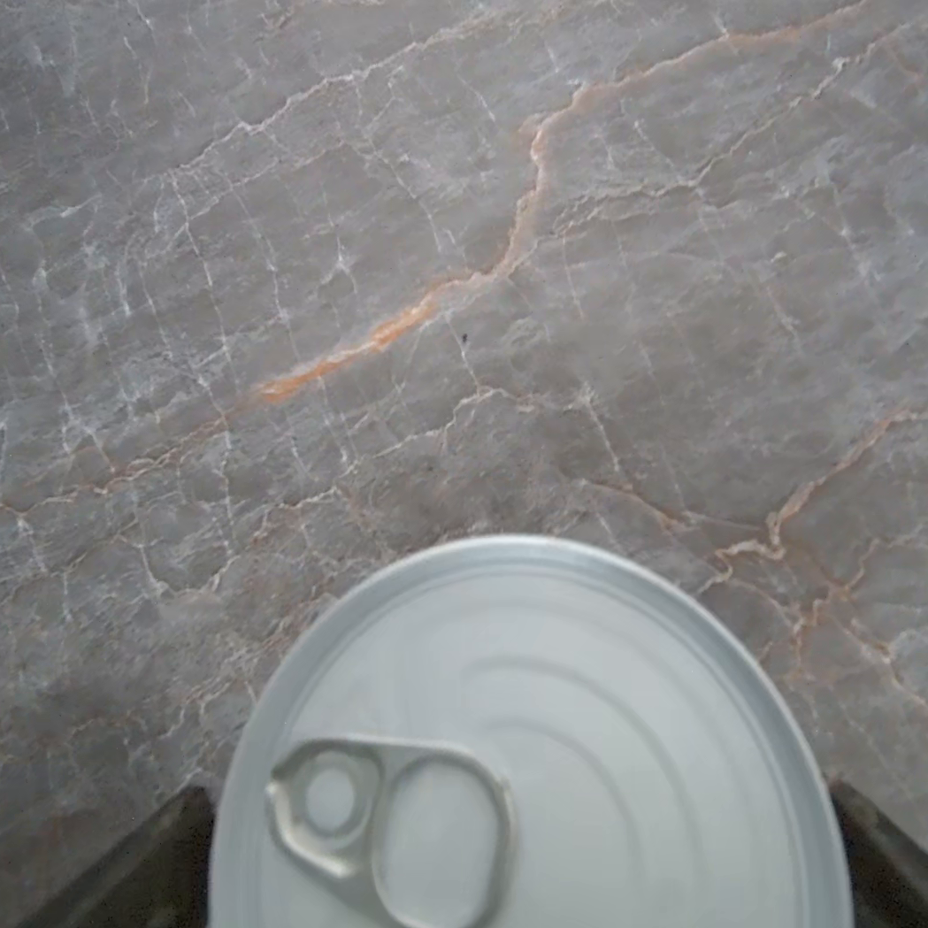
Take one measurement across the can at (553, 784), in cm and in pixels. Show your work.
Actual size ~ 7.4 cm
Opposite edges: (225, 784), (824, 784)
Size in pixels = 824 - 225 = 599 px
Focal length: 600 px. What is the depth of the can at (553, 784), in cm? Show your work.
Distance from the camera = focal length * actual size / size in pixels = 600 * 7.4 / 599 = 7.4 cm
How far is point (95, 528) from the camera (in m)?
0.16
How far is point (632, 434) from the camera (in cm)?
14.4
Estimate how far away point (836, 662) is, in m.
0.12
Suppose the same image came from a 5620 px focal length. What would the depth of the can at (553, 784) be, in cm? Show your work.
Distance from the camera = focal length * actual size / size in pixels = 5620 * 7.4 / 599 = 69.4 cm
